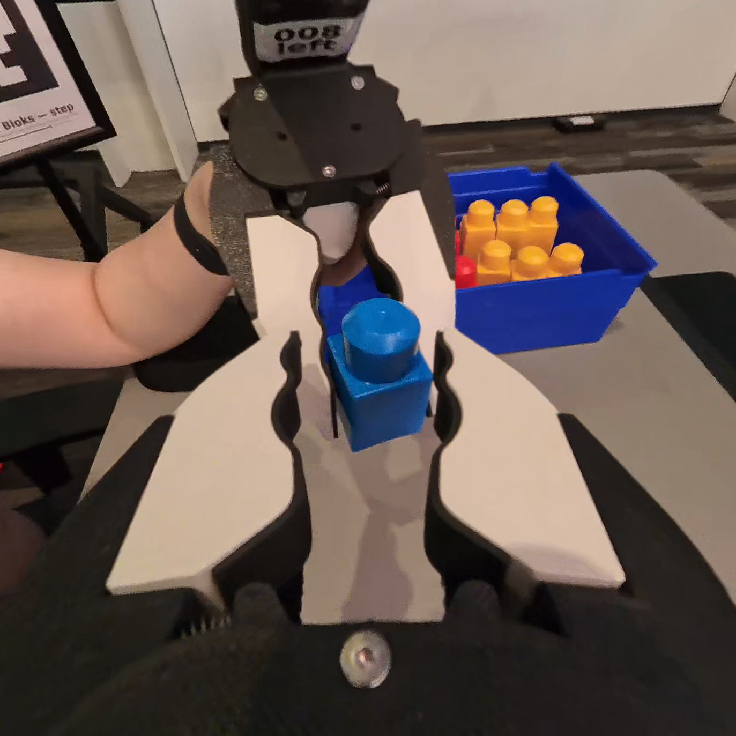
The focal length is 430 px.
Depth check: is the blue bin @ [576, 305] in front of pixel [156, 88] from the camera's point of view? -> yes
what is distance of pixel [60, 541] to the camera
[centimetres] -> 6.8 cm
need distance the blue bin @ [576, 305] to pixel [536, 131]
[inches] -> 112.4 in
